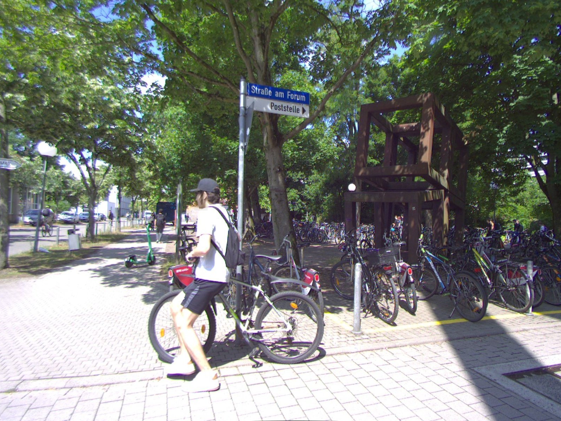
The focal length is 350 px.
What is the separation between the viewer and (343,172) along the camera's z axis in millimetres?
36192

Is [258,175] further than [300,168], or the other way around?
[258,175]

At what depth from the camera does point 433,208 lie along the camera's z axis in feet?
33.5

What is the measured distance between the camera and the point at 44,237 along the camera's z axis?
22.2 meters

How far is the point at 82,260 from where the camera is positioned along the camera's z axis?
11.5 metres

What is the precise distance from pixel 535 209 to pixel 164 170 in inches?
1253

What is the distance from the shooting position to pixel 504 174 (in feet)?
46.8

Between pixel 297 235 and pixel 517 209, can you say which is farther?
pixel 517 209

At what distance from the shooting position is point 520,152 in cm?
773

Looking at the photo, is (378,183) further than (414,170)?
Yes

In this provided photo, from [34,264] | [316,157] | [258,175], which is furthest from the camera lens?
[258,175]

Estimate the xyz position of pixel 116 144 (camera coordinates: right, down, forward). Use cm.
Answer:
(-790, -307, 1714)

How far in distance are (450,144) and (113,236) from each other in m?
19.8

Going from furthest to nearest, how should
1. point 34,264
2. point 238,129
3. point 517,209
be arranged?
point 517,209, point 34,264, point 238,129

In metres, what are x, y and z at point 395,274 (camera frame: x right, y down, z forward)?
(1.63, 0.87, 4.81)

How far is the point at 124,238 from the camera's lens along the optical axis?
21.3 m

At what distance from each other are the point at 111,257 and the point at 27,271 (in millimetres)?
3173

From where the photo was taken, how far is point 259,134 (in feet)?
24.9

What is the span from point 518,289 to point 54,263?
11539mm

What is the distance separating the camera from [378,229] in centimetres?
1158

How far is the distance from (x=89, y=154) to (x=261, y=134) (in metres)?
13.6

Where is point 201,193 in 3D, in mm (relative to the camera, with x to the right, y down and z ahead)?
(-10171, -2157, 45097)

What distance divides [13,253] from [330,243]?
14127mm
